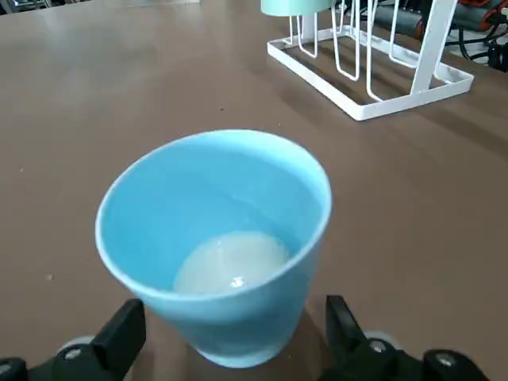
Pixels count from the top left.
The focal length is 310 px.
gripper tip distance to the blue cup seen at <207, 186> = 6.0cm
